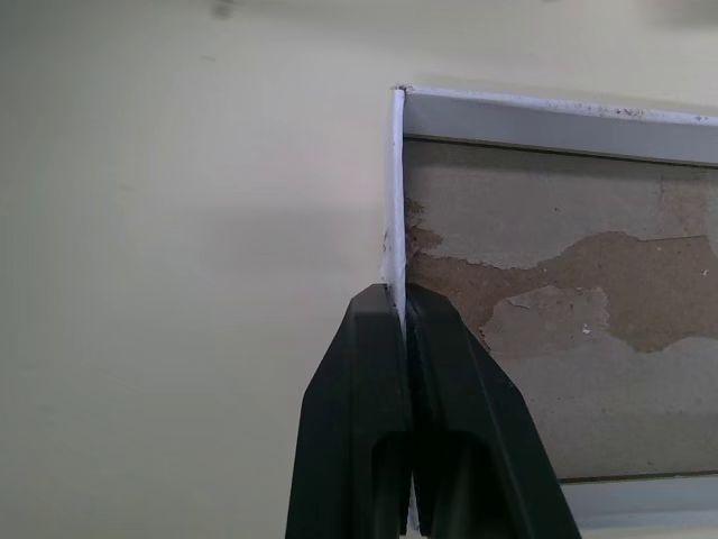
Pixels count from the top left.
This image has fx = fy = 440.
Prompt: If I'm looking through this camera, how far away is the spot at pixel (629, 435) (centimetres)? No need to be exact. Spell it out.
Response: eleven centimetres

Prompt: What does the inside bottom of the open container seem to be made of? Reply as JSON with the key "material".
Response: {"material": "cardboard"}

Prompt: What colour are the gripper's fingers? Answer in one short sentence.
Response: The gripper's fingers are black.

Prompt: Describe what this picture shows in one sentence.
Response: A dark gripper closes around the edge of a shallow white box with a worn, patchy grey and brown bottom, resting on a pale, smooth surface.

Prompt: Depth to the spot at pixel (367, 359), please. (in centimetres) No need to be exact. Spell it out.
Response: seven centimetres

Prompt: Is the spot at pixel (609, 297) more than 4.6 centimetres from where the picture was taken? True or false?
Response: true

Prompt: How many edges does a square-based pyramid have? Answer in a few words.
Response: Eight edges.

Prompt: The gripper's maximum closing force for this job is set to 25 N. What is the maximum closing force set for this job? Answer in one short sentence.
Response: The maximum closing force is set to 25 N.

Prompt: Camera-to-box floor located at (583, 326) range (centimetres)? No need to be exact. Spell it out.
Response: eleven centimetres

